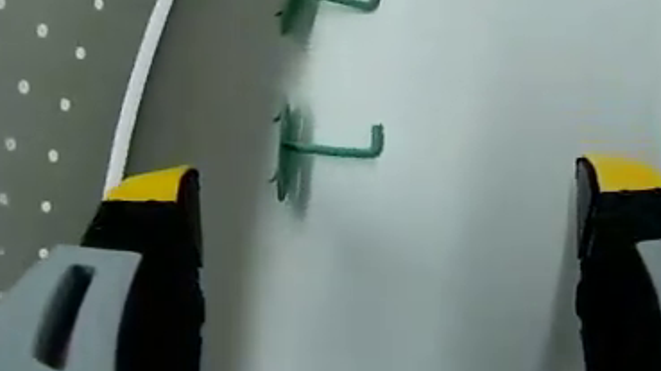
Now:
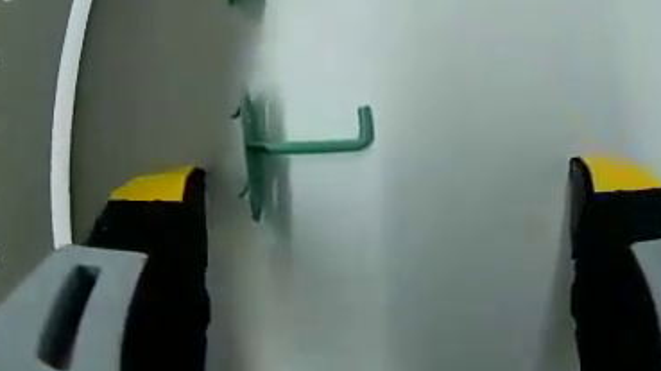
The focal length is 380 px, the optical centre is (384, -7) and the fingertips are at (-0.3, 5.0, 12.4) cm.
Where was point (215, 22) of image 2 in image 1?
[270, 46]
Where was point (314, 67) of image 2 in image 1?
[344, 89]
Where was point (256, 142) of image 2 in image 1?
[289, 141]
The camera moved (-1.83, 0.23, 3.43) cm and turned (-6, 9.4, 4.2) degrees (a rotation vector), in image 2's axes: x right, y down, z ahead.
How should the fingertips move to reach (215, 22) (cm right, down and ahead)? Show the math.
Same point in image 1: (270, 46)
Lens distortion: too large to triangulate
Depth by eye ≈ 13.7 cm
Right of the camera ≈ -6.6 cm
Down from the camera ≈ 1.1 cm
Offset = (right, down, depth) − fingertips = (-6.6, 1.1, 13.7) − (-0.3, 5.0, 12.4) = (-6.3, -3.9, 1.3) cm
If I closed now, would that point be between the fingertips? no
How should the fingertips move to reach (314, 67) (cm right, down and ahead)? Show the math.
Same point in image 1: (344, 89)
Lens distortion: small
Corrected for the turn = (344, 89) rotated by (6, -9.4, -4.2) degrees = (287, 55)
Shift in x = 287 − 314 = -27 px
Pixels from centre = 287 − 384 = -97 px
Depth = (focal length × move right − pixels from centre × move ahead) / shift = (380 × (-1.83) − (-97) × 3.43) / (-27) = (-695.4 − (-332.71)) / (-27) = -362.69 / (-27) = 13.4 cm
Right of the camera = (x − centre x) × depth / focal length = (314 − 384) × 13.4 / 380 = -2.5 cm
Down from the camera = (y − centre y) × depth / focal length = (67 − (-7)) × 13.4 / 380 = 2.6 cm
Offset = (right, down, depth) − fingertips = (-2.5, 2.6, 13.4) − (-0.3, 5.0, 12.4) = (-2.2, -2.4, 1.0) cm
If I closed now, would that point be between the fingertips? no
